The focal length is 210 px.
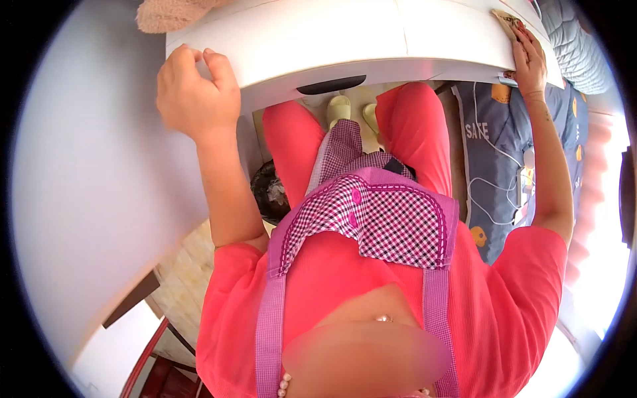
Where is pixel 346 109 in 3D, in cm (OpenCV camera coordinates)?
(10.5, -35.7, 80.0)

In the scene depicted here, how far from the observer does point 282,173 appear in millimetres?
469

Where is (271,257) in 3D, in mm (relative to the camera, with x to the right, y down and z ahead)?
(-58, 72, 223)

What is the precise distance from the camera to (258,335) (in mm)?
142

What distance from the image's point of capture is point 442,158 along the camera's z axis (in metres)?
0.366

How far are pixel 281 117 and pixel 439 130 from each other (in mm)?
338

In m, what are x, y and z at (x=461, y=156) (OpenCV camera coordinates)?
(0.690, -0.190, 0.825)

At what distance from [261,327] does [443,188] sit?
0.409 m

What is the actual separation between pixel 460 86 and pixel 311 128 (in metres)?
0.749

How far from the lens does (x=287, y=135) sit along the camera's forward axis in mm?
426

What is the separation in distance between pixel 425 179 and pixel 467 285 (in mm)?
284

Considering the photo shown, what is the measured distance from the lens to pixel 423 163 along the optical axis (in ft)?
1.235

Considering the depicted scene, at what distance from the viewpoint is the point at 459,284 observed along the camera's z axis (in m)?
0.137

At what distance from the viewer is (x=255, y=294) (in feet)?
0.625

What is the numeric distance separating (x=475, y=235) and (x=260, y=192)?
1008mm

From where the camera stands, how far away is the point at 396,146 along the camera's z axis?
43.8 cm

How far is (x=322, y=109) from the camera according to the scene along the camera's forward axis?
0.868m
